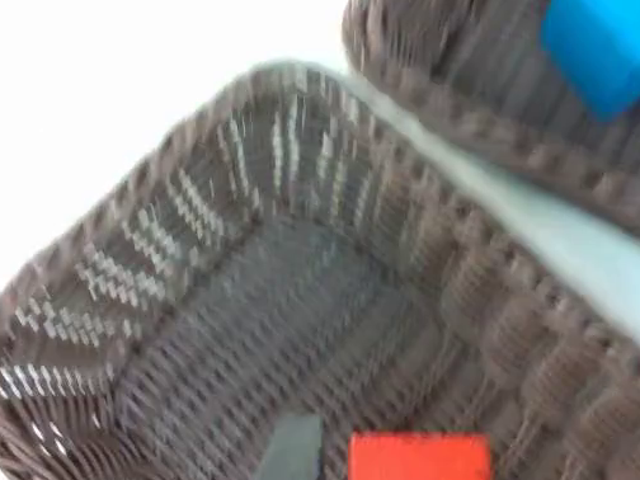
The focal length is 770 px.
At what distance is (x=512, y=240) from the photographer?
1.021ft

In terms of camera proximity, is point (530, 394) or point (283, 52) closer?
point (530, 394)

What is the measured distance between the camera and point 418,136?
38.6 cm

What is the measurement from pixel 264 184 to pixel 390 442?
0.435 feet

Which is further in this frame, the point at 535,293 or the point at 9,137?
the point at 9,137

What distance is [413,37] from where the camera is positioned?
353 millimetres

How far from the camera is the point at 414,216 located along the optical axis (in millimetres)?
319

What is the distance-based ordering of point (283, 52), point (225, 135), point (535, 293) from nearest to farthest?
1. point (535, 293)
2. point (225, 135)
3. point (283, 52)

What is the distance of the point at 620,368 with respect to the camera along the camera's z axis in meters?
0.289

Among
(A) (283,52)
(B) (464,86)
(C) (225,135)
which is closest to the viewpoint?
(C) (225,135)

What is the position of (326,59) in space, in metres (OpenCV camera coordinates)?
(0.004, -0.094, 0.405)

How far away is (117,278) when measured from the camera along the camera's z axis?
32.1cm

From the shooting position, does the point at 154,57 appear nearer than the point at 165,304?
No

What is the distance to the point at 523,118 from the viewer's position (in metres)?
0.373

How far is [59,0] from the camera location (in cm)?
41.9

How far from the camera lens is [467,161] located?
15.00 inches

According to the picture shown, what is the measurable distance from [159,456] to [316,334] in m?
0.086

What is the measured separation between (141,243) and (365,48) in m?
0.123

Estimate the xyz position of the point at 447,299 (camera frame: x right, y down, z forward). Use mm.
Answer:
(55, 25, 332)

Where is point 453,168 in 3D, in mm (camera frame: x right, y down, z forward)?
(65, -35, 380)

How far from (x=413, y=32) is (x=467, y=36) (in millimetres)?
46

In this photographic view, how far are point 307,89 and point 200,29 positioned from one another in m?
0.113

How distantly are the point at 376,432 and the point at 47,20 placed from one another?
0.275 m
